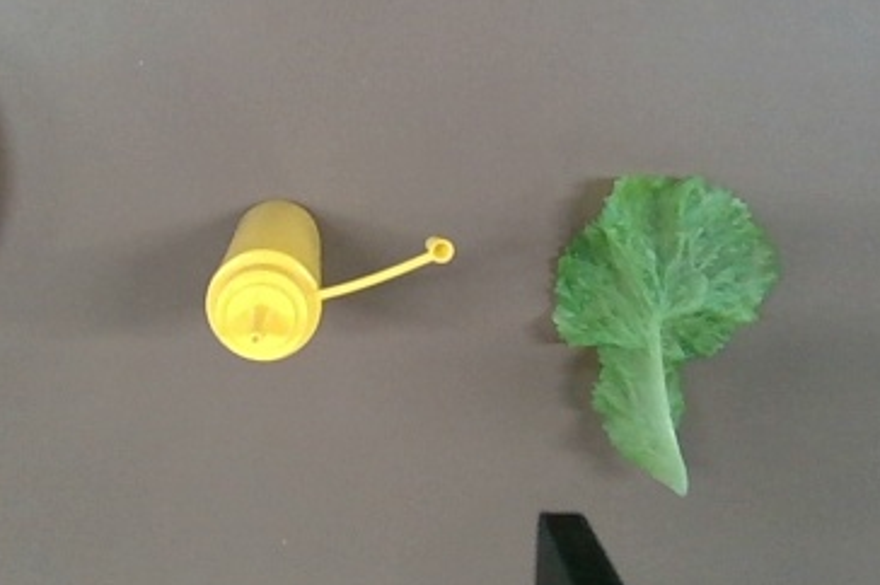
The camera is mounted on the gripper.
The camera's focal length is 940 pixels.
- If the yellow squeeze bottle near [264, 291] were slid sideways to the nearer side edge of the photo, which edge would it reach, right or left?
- left
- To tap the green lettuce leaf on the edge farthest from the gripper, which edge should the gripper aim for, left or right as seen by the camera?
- right
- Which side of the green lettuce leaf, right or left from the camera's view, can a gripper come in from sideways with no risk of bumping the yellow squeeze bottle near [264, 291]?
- right
